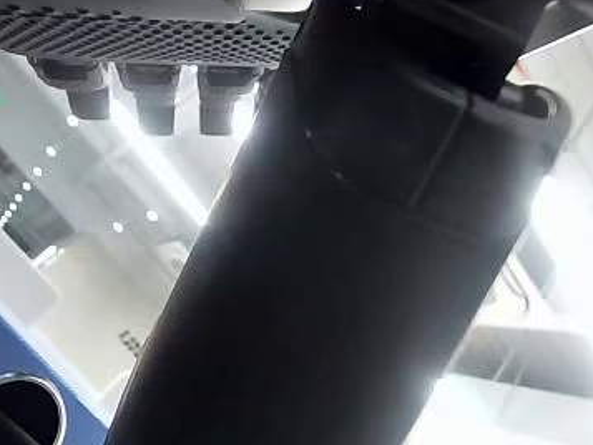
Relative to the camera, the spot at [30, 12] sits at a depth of 5.6 cm.
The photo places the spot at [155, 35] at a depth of 7.4 cm.
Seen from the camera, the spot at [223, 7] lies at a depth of 5.7 cm.
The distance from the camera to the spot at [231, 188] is 5.3 cm.
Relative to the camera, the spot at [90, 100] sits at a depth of 13.7 cm.
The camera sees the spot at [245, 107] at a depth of 13.9 cm.
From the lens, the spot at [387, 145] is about 4.7 cm away.
